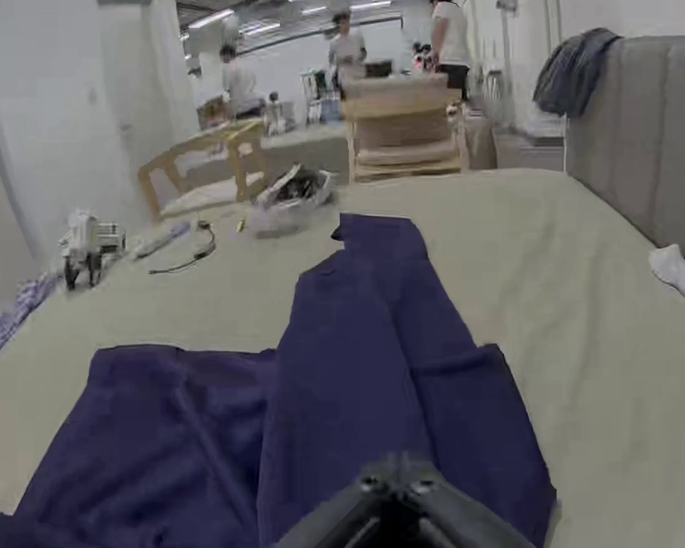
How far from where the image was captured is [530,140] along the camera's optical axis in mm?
3234

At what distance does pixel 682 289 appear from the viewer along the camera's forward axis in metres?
0.359

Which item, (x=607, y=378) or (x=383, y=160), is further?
(x=383, y=160)

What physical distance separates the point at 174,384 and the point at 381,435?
26.7 centimetres

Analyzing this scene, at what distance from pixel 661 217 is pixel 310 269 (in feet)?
2.040

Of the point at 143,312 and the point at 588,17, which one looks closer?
the point at 143,312

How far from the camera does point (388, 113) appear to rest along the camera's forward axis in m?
1.344

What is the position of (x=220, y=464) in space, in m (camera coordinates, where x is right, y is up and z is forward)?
(-0.119, -0.171, 0.292)

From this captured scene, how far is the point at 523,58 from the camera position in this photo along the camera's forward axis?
298.5 cm

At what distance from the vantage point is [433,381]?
0.336m

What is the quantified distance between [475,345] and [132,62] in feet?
12.475

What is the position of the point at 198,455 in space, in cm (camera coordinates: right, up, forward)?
(-14.9, -17.3, 31.0)

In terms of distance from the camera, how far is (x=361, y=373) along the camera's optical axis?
0.353 metres

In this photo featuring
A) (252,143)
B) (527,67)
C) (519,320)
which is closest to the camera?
(519,320)

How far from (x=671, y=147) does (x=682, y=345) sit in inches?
13.30

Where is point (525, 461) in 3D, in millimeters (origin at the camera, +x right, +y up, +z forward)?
(143, -150, 234)

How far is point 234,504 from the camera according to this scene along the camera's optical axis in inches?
10.23

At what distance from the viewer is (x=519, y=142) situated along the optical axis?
344.3 centimetres

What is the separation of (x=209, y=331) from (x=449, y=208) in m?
0.548

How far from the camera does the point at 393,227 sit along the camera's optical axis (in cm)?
67.4

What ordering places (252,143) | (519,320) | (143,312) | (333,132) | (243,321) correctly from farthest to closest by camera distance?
(333,132)
(252,143)
(143,312)
(243,321)
(519,320)

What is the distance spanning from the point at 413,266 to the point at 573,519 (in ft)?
1.328

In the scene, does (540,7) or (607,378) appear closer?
(607,378)
